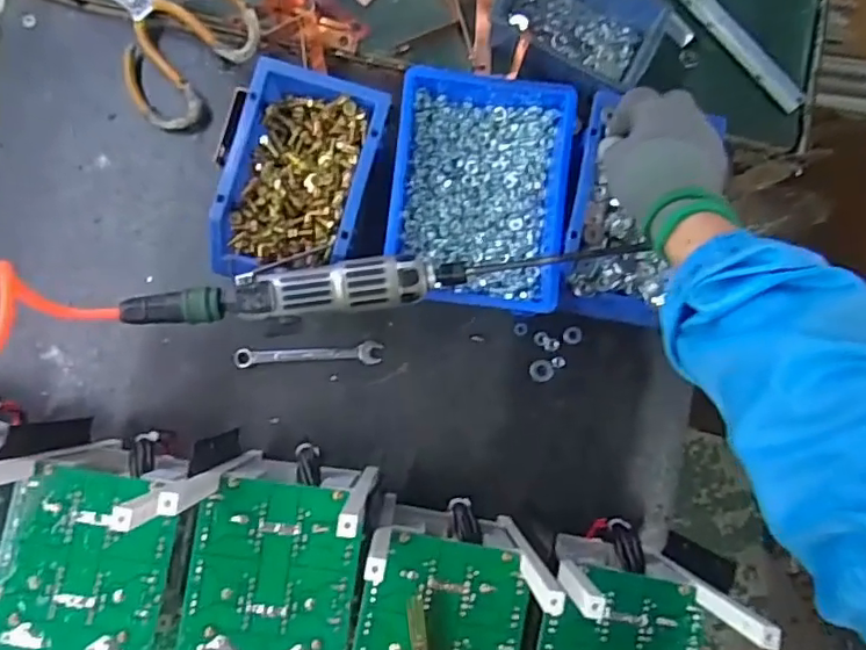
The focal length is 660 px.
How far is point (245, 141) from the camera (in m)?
0.532
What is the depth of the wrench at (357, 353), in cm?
58.9
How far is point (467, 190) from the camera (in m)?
0.547
